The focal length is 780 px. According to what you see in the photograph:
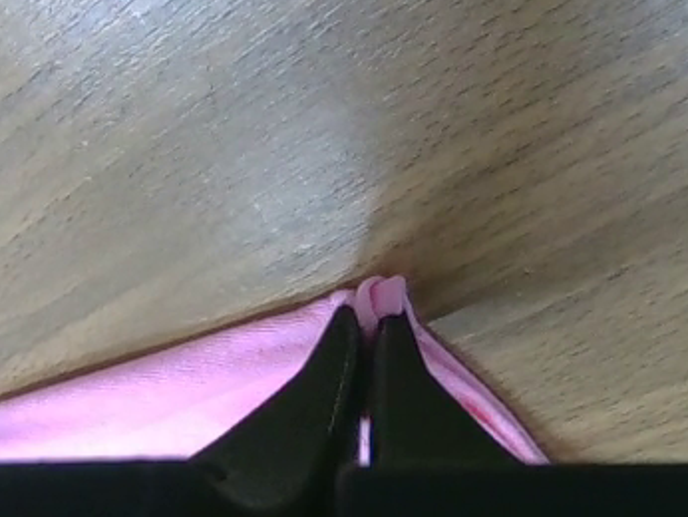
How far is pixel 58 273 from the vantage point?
165mm

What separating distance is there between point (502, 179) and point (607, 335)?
3.9cm

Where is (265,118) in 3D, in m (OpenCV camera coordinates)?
(-0.013, -0.023, 0.131)

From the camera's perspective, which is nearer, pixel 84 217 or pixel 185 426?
pixel 84 217

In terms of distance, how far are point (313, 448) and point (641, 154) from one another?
0.235ft

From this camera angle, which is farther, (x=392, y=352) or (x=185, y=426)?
(x=185, y=426)

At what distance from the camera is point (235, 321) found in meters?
0.163

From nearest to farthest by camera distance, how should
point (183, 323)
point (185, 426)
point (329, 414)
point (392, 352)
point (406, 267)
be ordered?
point (329, 414) < point (392, 352) < point (406, 267) < point (183, 323) < point (185, 426)

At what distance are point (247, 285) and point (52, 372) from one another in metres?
0.061

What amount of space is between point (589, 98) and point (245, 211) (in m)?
0.064

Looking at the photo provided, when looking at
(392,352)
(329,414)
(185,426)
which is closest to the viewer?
(329,414)

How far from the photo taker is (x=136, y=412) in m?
0.187

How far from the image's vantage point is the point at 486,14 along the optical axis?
0.111 m

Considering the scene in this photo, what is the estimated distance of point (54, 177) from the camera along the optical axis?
149 mm

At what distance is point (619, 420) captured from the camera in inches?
6.21

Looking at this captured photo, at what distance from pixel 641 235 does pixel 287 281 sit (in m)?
0.066

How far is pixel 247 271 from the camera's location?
153 millimetres

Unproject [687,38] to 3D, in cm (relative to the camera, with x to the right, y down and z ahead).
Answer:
(4.9, -3.1, 10.7)

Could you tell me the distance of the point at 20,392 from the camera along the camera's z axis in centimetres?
19.4

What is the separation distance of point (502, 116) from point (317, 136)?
3.1 cm

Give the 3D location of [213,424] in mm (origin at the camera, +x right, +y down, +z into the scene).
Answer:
(-30, 38, 184)

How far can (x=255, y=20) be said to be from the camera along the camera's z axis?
0.394 ft
